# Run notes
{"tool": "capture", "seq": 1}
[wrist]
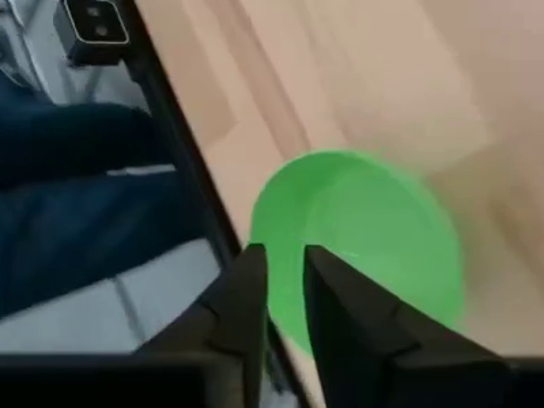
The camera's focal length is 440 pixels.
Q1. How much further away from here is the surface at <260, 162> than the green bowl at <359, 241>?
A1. 39 mm

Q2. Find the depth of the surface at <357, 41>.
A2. 235 mm

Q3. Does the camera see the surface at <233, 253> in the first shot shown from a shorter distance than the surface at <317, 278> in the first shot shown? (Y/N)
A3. N

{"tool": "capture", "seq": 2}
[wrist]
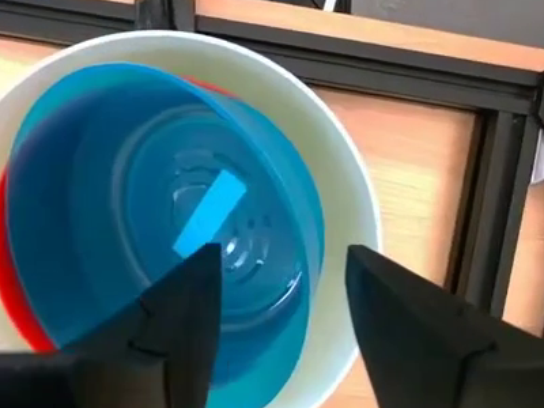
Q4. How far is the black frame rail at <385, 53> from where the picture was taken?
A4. 194 mm

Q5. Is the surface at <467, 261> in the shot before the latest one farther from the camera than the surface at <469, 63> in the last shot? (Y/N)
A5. Y

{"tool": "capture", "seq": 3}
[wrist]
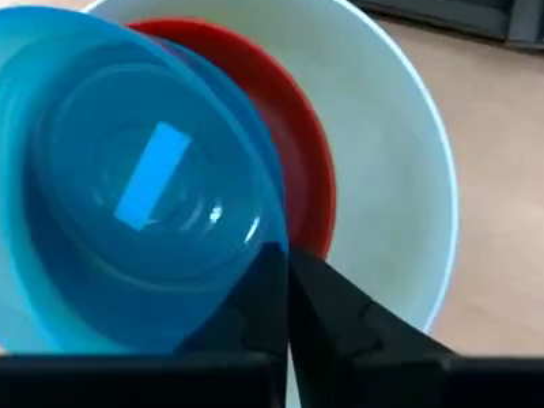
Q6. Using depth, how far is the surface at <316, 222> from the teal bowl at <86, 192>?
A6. 79 mm

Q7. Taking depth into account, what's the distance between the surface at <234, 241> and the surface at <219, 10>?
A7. 91 mm

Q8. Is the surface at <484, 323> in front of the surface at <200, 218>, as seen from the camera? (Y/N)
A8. N

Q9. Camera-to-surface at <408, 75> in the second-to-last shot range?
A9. 198 mm

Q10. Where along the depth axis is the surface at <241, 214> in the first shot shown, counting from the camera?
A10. 315 mm

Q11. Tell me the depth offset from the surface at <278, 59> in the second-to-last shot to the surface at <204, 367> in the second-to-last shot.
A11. -110 mm

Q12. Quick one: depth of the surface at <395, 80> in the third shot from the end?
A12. 228 mm

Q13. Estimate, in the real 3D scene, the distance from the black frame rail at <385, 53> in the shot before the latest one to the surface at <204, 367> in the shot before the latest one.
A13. 159 mm

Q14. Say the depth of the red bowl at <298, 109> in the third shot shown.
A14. 144 mm

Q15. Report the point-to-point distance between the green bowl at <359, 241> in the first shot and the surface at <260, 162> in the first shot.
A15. 85 mm

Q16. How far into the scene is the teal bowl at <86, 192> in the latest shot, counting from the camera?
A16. 148 mm

